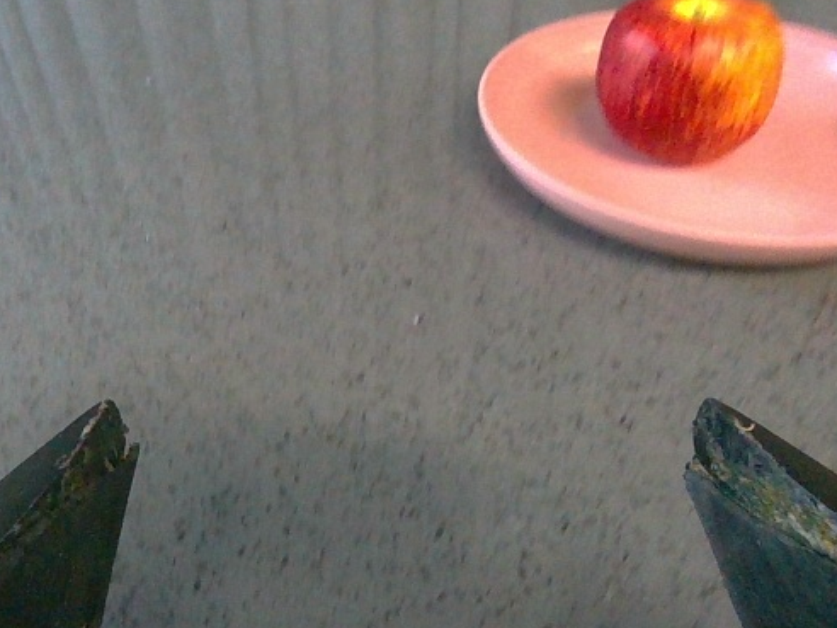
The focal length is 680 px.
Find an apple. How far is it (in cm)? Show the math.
Pixel: (689, 72)
Edge pixels: (600, 58), (776, 93)
Size in the image = √((776 − 600)² + (93 − 58)²) = 179 px
Real size ≈ 7.0 cm
Distance = focal length × real size ÷ size in the image = 680 × 7.0 ÷ 179 = 26.6 cm
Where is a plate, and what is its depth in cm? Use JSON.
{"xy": [558, 155], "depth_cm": 31.2}
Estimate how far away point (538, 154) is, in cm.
31.0
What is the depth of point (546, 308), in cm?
24.7
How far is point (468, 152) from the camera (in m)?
0.330
